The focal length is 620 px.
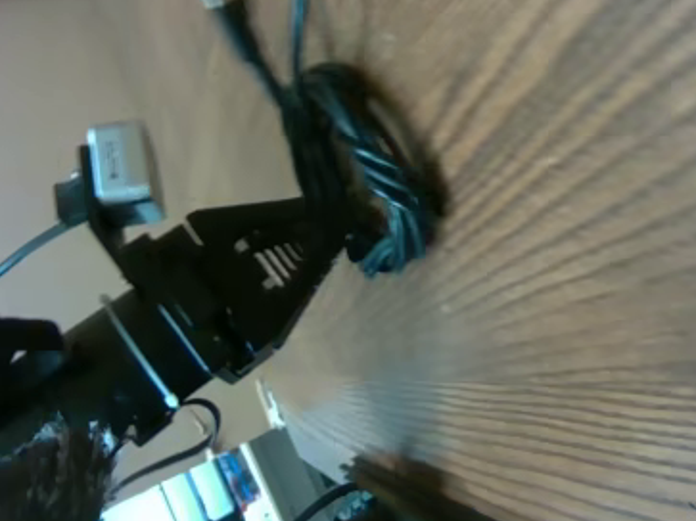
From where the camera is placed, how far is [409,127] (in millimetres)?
257

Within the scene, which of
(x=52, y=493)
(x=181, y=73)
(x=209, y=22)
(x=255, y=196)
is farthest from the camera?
(x=181, y=73)

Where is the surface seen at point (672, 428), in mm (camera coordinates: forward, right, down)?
(182, 99, 51)

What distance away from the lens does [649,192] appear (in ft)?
0.505

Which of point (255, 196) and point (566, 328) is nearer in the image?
point (566, 328)

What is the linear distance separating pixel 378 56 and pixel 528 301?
11.7 centimetres

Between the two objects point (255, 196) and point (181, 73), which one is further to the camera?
point (181, 73)

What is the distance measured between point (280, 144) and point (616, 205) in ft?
0.958

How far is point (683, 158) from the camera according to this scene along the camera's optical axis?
140 mm

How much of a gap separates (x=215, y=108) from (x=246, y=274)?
1.052 ft

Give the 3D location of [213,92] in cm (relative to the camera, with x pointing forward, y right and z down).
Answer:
(54.4, -11.3, -14.4)

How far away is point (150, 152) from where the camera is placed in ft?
1.002

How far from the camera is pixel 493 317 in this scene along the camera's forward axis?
0.255 meters

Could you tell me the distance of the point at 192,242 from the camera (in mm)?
284

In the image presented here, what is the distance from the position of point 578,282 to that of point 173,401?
0.596 ft

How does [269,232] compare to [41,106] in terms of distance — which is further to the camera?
[41,106]

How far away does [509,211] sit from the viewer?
0.215 m

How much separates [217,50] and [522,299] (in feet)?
1.142

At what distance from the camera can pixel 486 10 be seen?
0.603 feet

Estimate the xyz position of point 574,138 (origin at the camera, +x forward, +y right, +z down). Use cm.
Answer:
(17.1, 6.5, -3.5)

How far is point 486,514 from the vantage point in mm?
351

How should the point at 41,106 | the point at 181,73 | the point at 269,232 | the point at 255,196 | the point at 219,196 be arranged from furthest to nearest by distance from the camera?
the point at 41,106 → the point at 219,196 → the point at 181,73 → the point at 255,196 → the point at 269,232

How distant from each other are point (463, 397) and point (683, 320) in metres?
0.166
